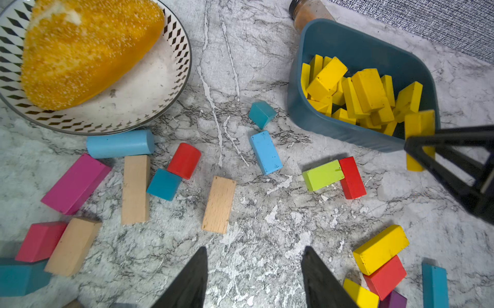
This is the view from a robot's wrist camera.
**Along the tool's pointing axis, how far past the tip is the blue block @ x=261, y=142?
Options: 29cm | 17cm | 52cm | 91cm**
17cm

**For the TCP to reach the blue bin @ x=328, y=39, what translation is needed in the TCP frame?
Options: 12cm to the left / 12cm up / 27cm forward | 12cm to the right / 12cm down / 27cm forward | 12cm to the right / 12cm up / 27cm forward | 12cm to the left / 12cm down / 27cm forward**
12cm to the right / 12cm up / 27cm forward

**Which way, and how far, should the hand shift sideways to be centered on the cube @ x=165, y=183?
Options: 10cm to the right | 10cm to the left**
10cm to the left

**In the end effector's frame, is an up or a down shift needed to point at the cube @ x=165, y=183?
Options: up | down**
down

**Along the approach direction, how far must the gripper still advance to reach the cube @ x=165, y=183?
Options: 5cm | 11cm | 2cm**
11cm

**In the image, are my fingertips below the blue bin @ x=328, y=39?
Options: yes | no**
yes

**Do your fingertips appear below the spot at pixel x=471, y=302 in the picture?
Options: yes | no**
no

